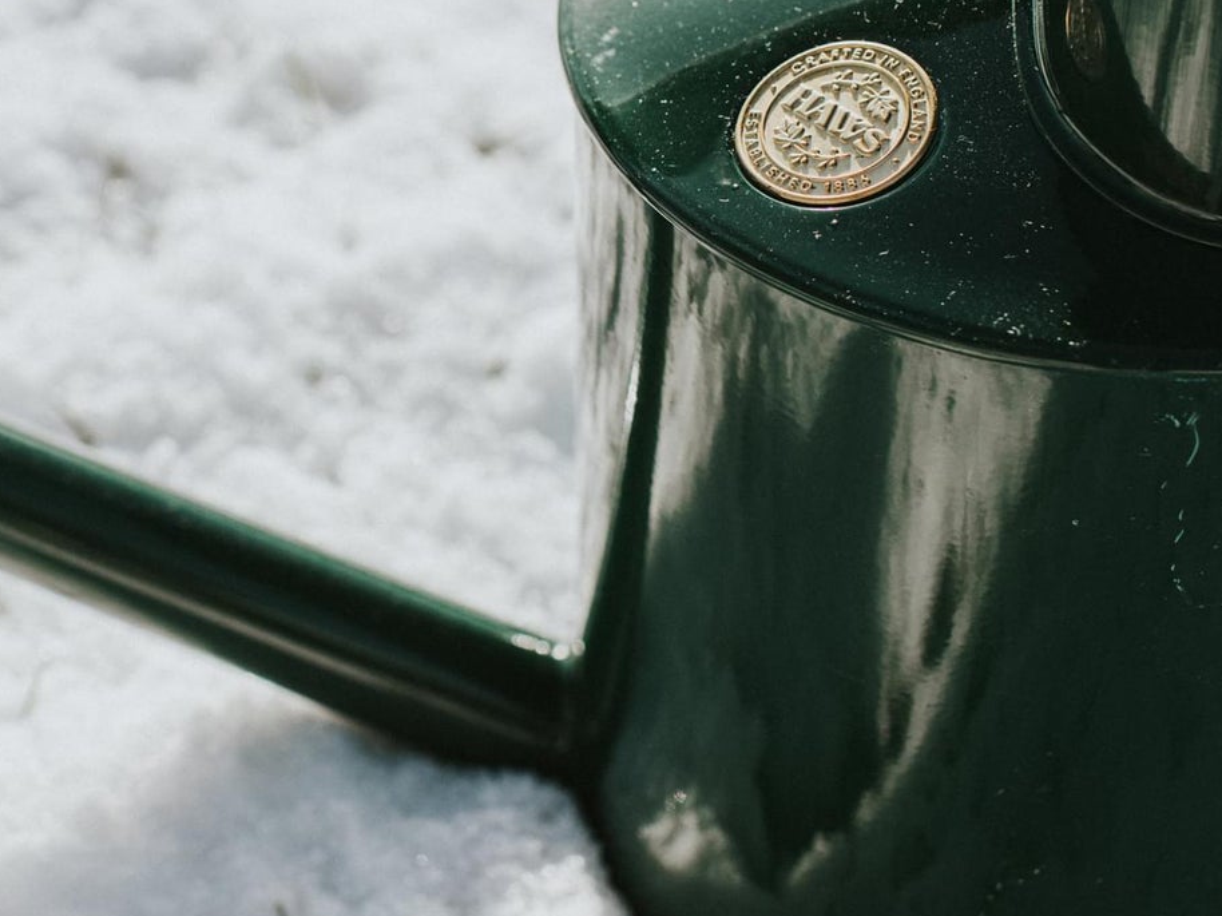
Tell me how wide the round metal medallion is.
0.027 m
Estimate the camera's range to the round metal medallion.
0.471 m
